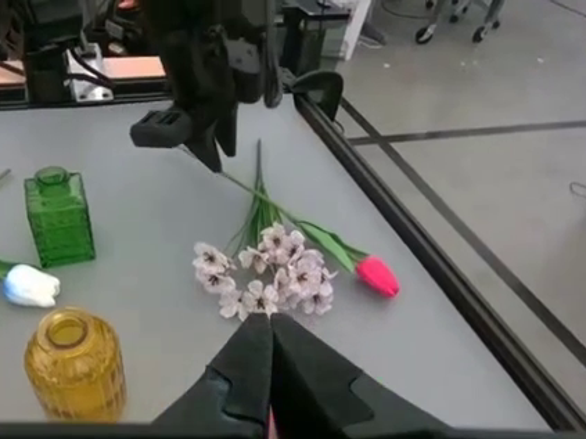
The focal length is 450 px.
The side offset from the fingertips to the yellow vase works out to 107 millimetres left.
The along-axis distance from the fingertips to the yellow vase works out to 135 millimetres.
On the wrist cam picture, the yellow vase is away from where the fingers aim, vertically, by 98 millimetres down.
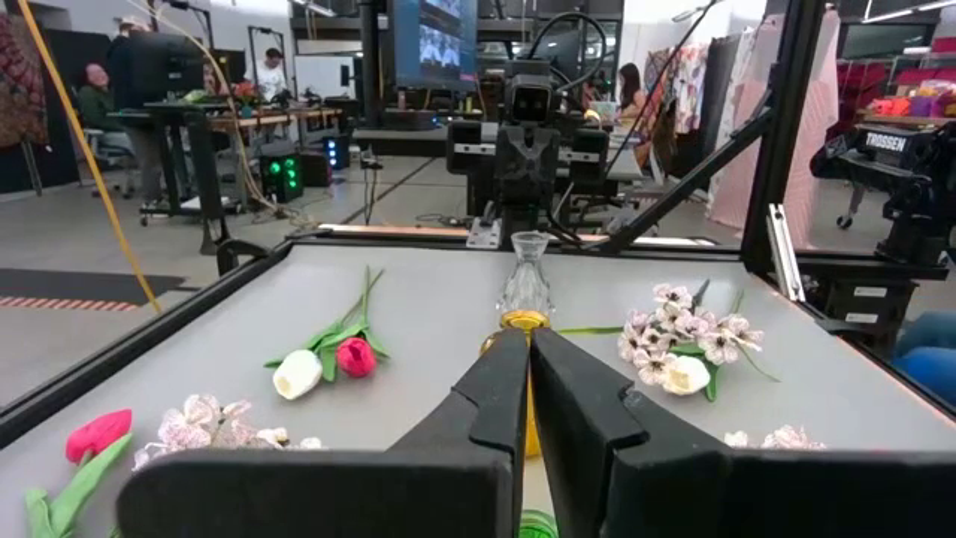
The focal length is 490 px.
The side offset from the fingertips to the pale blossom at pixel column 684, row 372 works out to 158 millimetres right.
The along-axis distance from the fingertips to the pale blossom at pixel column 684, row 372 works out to 254 millimetres.
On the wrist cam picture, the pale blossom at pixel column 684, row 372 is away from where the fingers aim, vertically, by 159 millimetres down.
